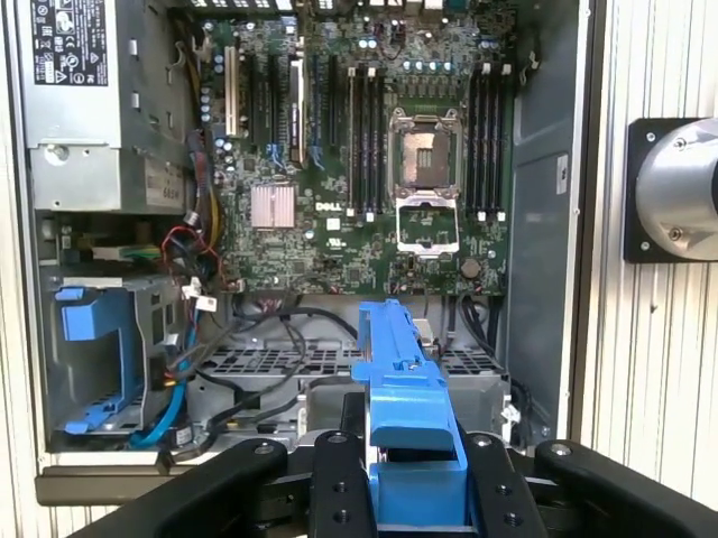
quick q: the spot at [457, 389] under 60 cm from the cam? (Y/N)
Y
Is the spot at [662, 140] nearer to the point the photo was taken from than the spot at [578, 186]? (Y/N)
N
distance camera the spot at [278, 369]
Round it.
43 cm
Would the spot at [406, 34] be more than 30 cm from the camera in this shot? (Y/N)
Y
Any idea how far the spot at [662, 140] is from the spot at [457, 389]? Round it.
36 cm
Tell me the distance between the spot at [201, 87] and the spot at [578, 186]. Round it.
37 cm
